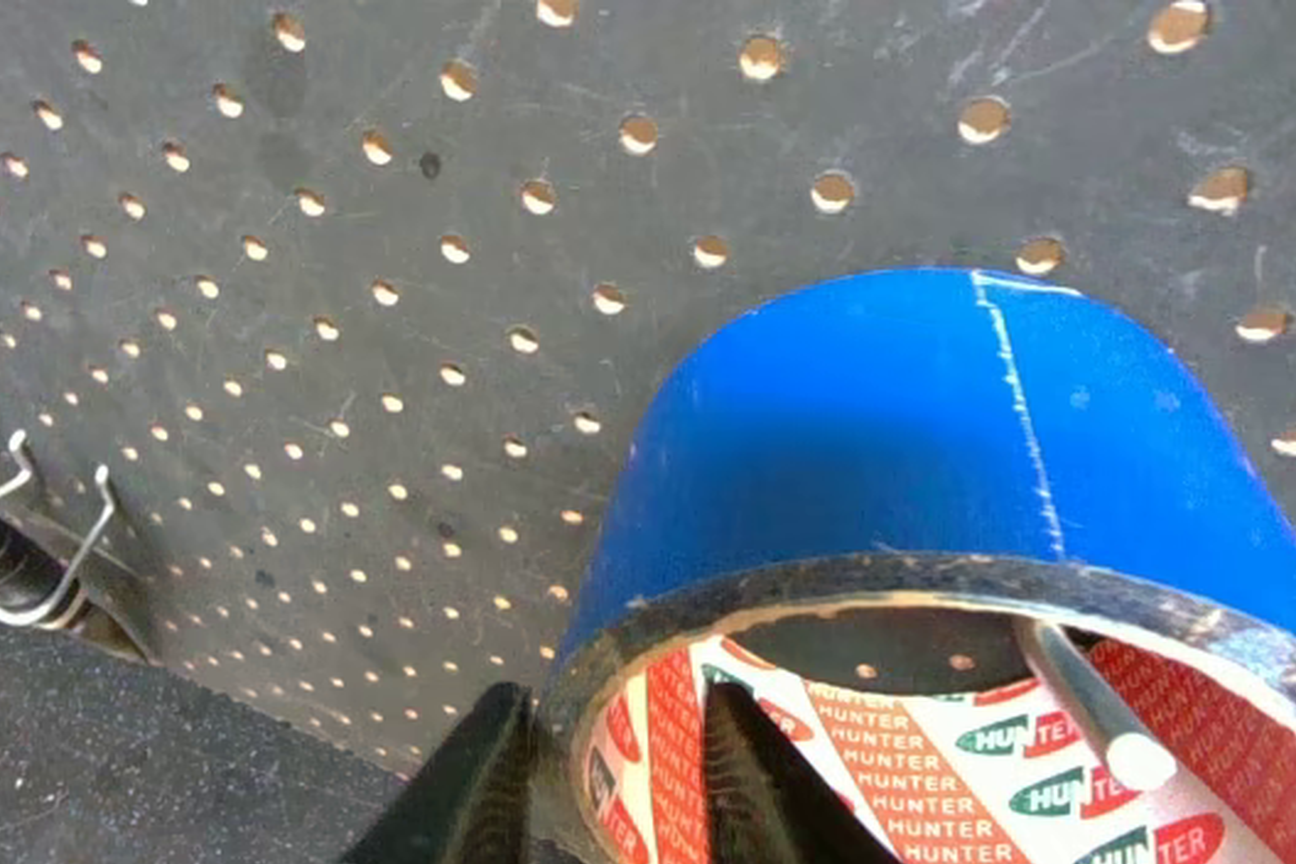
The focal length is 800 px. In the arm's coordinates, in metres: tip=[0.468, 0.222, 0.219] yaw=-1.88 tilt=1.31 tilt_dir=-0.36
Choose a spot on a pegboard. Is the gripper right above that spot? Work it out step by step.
Pegboard: at (327, 273)
Going straight down, the gripper lands at: (622, 687)
Gap right in the image ~ -0.059 m
Gap up in the image ~ 0.079 m
Image right, in the arm's axes = (cos(yaw), sin(yaw)) = (cos(-1.88), sin(-1.88)) = (-0.304, -0.953)
Image up, in the arm's axes = (-sin(yaw), cos(yaw)) = (0.953, -0.304)
Move = gap right * image right + gap up * image up = -0.059 * (-0.304, -0.953) + 0.079 * (0.953, -0.304) = (0.093, 0.032) m
Target = tip + move = (0.468, 0.222) + (0.093, 0.032) = (0.561, 0.254) m
Length of the move = sqrt(0.093**2 + 0.032**2) = 0.098 m
Lined up (within 0.02 m)? 0.098 >= 0.02, so no
